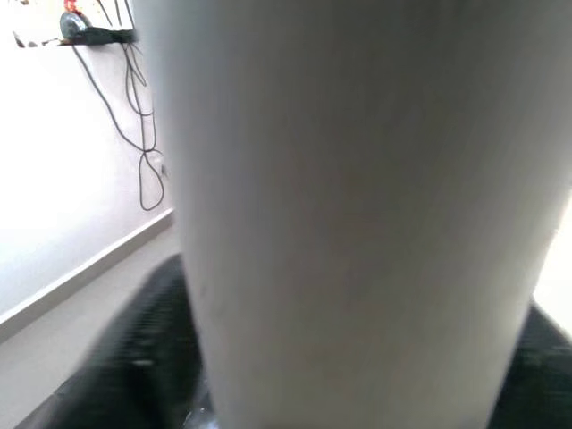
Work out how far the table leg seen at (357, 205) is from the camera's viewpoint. 4.8 centimeters
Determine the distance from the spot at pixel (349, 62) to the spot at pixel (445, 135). 1.4 centimeters
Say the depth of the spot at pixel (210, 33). 4.4 centimeters
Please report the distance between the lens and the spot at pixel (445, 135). 4.4 centimeters
